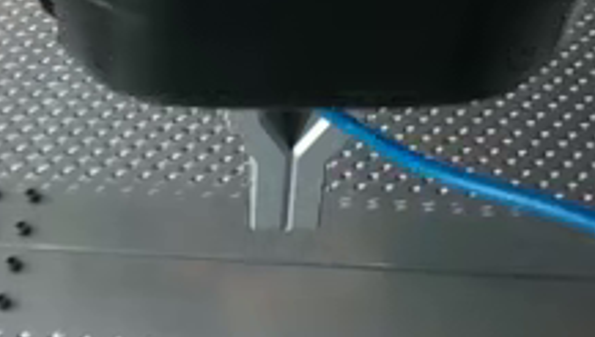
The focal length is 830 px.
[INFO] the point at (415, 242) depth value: 23.0 inches.
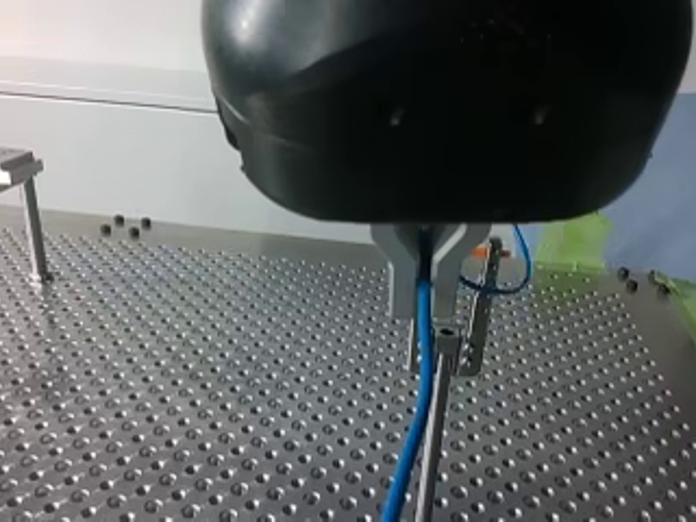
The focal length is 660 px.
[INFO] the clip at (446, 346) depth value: 11.1 inches.
